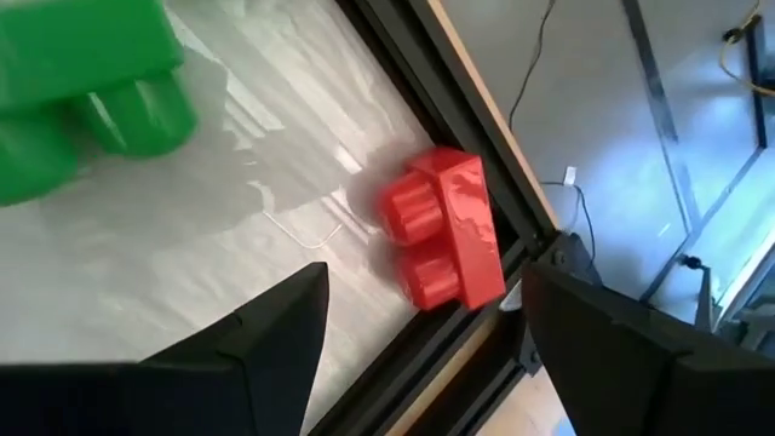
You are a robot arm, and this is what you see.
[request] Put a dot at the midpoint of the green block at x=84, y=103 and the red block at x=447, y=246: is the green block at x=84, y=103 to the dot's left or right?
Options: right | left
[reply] left
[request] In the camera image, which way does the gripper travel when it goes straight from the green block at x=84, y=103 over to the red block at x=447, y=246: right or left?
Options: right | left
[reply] right
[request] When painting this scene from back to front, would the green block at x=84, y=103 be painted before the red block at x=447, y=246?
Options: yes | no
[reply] no
